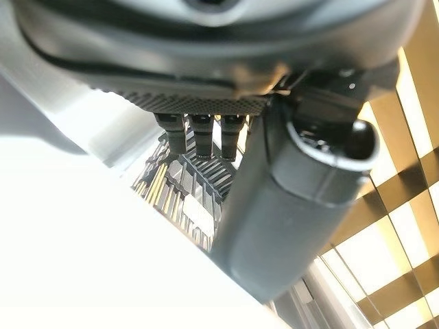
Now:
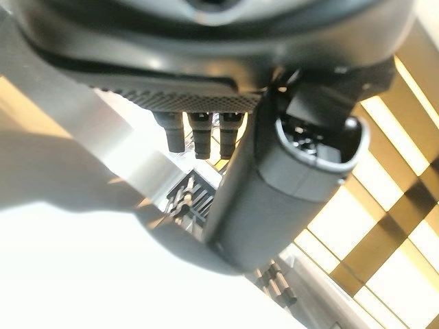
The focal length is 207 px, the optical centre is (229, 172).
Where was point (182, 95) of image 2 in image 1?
on the gripper
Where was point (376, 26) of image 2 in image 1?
on the gripper
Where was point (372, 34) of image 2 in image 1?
on the gripper
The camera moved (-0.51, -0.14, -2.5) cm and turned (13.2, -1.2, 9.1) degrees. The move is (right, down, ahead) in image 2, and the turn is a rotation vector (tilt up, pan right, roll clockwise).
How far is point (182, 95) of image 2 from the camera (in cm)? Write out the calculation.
In image 1: it moves with the camera, so can't triangulate
Estimated depth ≈ 6.9 cm
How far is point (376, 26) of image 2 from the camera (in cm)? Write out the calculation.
In image 1: it moves with the camera, so can't triangulate
Estimated depth ≈ 4.6 cm
